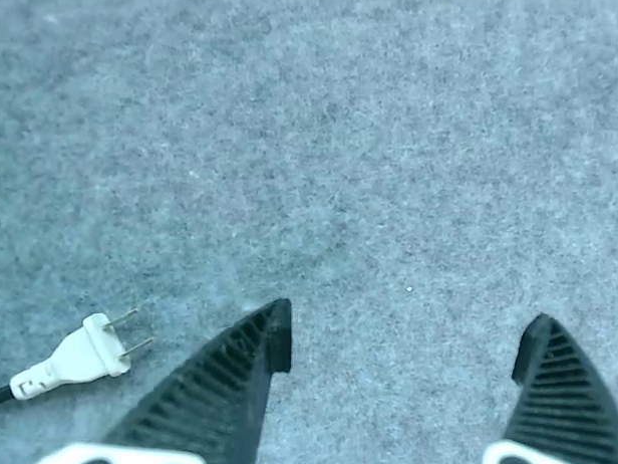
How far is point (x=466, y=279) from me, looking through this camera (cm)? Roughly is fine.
It's roughly 18 centimeters from the lens.
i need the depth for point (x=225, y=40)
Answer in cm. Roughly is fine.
About 19 centimeters.
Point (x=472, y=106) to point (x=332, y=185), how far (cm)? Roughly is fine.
Straight line: 7 centimeters.
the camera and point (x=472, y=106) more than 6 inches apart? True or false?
true
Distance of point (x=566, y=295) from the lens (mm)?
187 millimeters or so.
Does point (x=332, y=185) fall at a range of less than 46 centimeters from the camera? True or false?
true
